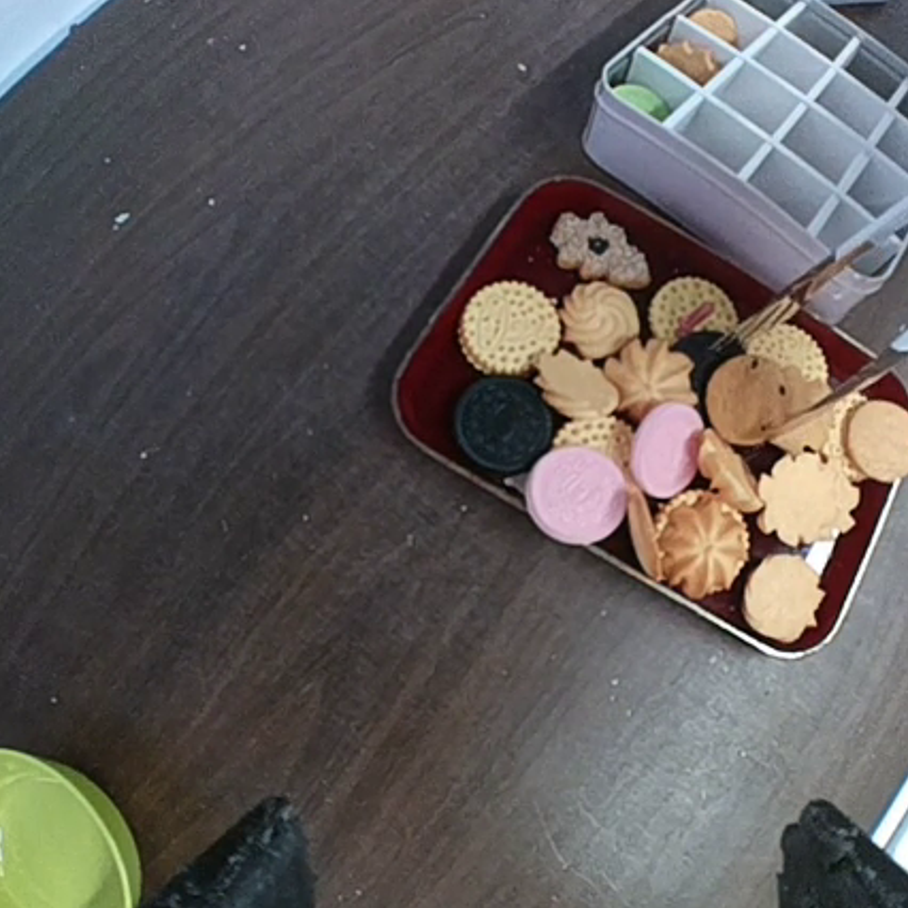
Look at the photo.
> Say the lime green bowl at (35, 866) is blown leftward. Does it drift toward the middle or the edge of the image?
the edge
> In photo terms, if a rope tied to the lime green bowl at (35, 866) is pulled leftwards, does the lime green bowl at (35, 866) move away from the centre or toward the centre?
away from the centre
